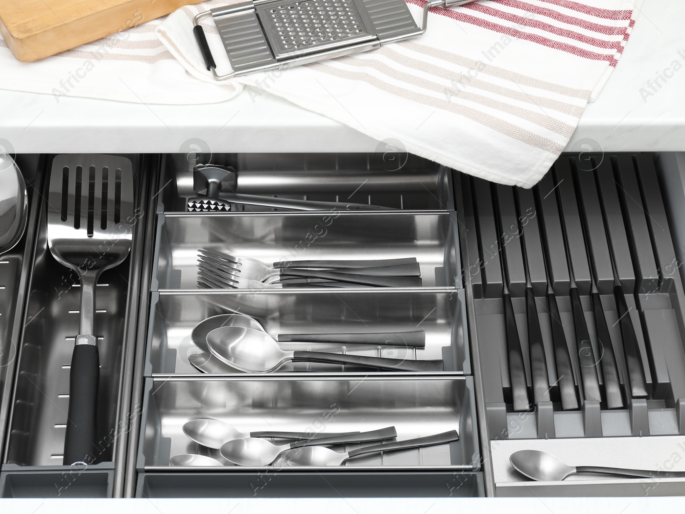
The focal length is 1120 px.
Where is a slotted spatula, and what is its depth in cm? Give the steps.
Location: (88, 253)
Opposite edges: (79, 460), (93, 154)
Apparent size = sqrt((93 - 79)^2 + (460 - 154)^2) = 306 px
Physical size ≈ 28.5 cm
Distance from the camera = focal length * physical size / apparent size = 1120 * 28.5 / 306 = 104.3 cm
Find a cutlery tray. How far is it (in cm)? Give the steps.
Location: (54, 369)
Opposite edges: (45, 496), (129, 155)
Apparent size = sqrt((129 - 45)^2 + (496 - 155)^2) = 351 px
Physical size ≈ 31.4 cm
Distance from the camera = focal length * physical size / apparent size = 1120 * 31.4 / 351 = 100.2 cm
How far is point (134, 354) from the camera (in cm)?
96.2
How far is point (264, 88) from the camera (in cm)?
94.2
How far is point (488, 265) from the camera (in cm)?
102.7
